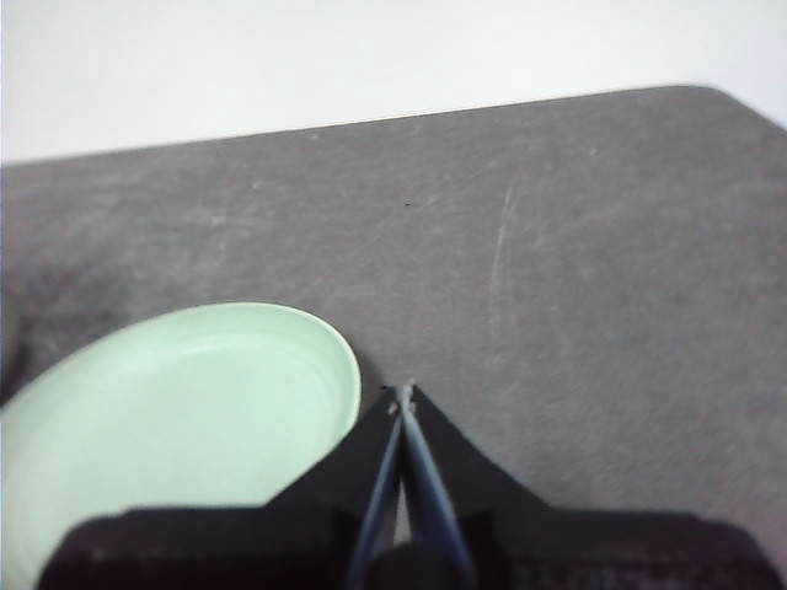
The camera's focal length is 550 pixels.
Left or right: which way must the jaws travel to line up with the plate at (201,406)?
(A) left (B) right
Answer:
(A) left
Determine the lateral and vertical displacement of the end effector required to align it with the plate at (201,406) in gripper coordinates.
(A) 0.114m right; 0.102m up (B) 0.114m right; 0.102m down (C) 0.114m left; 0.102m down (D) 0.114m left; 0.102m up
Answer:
(C) 0.114m left; 0.102m down
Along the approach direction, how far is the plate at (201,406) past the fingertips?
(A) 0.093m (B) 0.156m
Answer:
(B) 0.156m
